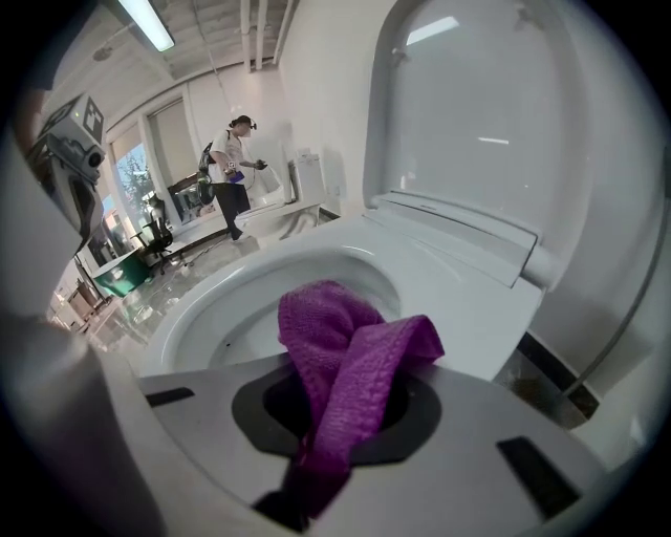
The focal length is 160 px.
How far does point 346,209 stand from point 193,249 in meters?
2.673

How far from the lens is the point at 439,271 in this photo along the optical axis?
173 mm

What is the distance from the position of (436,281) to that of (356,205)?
1.237m

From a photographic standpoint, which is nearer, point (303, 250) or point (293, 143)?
point (303, 250)

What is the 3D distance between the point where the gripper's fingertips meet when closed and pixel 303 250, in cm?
21.7

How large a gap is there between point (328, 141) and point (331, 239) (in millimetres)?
1446

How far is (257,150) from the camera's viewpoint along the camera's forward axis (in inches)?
81.48

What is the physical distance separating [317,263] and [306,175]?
0.907 meters

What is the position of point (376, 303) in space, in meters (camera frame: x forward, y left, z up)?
(0.340, -0.081, -0.075)

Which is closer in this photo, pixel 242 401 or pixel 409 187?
pixel 242 401

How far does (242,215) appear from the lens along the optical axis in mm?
997

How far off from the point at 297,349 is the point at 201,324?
11.27 inches

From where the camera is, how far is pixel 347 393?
0.058 m

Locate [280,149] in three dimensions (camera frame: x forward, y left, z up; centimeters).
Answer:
(84.8, 38.4, 77.7)

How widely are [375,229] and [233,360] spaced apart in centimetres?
41.4

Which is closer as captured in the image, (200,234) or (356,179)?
(356,179)

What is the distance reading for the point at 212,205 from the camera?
7.033 ft

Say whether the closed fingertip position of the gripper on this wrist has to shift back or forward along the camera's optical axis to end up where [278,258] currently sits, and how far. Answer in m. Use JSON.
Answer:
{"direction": "forward", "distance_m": 0.177}

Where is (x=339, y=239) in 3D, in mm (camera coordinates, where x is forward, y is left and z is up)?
(297, 1, 57)

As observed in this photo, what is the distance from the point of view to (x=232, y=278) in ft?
0.828

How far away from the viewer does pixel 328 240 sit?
302 mm

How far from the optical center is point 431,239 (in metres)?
0.221

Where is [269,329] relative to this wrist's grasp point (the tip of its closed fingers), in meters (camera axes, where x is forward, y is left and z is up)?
(0.223, 0.151, -0.083)

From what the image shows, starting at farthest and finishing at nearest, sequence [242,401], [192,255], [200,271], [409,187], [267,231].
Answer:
1. [192,255]
2. [200,271]
3. [267,231]
4. [409,187]
5. [242,401]

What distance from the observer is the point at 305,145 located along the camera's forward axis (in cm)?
175.2

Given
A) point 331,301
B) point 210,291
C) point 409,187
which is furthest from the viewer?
point 409,187

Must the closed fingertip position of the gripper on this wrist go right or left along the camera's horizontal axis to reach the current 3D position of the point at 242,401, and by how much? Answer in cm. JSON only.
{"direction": "left", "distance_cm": 2.9}
